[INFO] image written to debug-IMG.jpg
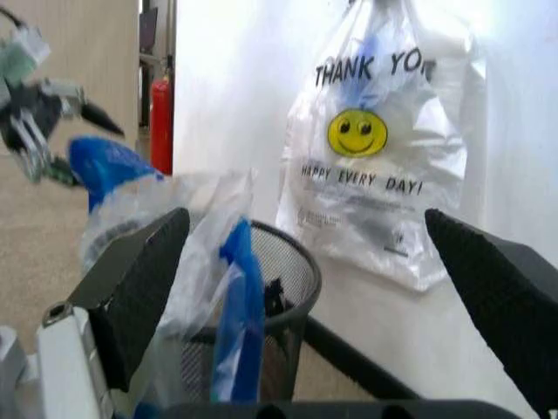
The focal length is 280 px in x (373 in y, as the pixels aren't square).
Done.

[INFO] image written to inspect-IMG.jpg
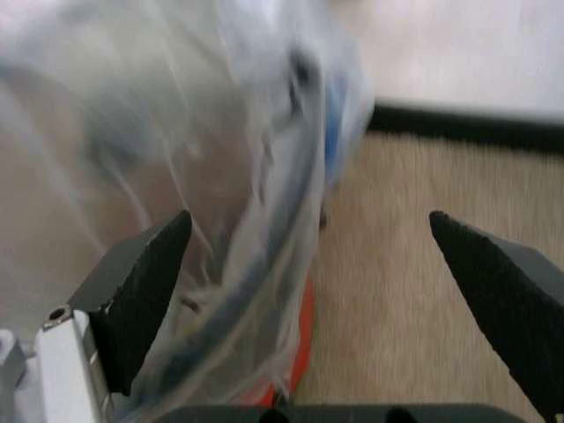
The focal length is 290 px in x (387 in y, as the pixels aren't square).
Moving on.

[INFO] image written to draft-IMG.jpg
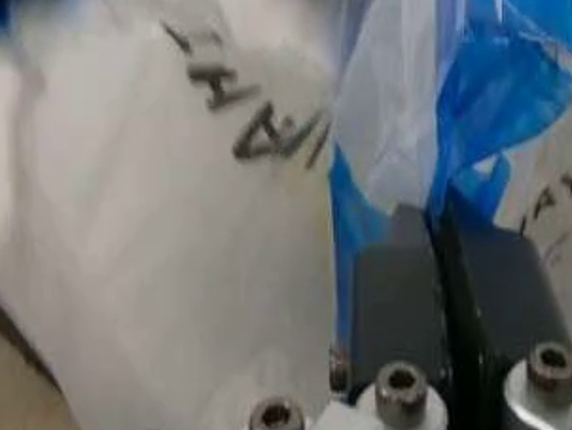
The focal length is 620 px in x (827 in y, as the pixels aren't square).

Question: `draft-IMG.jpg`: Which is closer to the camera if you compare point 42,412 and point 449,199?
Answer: point 449,199

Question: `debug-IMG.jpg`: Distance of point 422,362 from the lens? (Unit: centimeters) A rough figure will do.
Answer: 48 cm

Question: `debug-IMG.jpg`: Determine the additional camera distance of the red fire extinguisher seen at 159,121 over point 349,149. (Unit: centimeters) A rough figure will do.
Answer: 62 cm

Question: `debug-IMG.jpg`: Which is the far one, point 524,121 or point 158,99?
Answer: point 158,99

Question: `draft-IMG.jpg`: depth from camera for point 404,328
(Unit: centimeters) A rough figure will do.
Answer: 10 cm

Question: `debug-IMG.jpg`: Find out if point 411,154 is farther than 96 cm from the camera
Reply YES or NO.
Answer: NO

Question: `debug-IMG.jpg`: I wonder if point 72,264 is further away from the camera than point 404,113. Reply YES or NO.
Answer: YES

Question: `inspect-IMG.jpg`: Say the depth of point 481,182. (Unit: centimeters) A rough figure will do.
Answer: 40 cm

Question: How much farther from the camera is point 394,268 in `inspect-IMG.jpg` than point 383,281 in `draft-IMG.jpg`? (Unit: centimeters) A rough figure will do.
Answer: 27 cm

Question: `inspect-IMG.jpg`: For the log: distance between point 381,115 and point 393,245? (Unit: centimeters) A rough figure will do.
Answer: 18 cm

